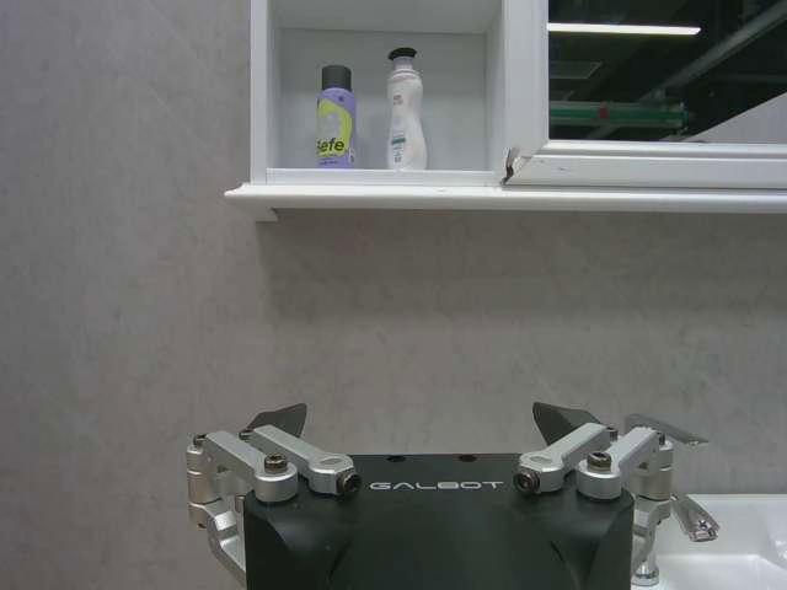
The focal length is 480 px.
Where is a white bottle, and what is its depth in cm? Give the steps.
Location: (406, 86)
Endpoints: (407, 48), (407, 170)
Apparent size = 170 − 48 = 122 px
Actual size ≈ 13.9 cm
Depth = focal length × actual size ÷ apparent size = 480 × 13.9 ÷ 122 = 54.7 cm
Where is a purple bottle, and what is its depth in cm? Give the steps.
Location: (337, 98)
Endpoints: (335, 167), (337, 65)
Apparent size = √((337 − 335)² + (167 − 65)²) = 102 px
Actual size ≈ 11.6 cm
Depth = focal length × actual size ÷ apparent size = 480 × 11.6 ÷ 102 = 54.6 cm
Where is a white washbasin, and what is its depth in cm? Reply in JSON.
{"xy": [747, 558], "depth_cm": 60.7}
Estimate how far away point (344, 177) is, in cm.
52.1
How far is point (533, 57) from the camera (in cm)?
52.0
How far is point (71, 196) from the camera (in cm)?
61.3
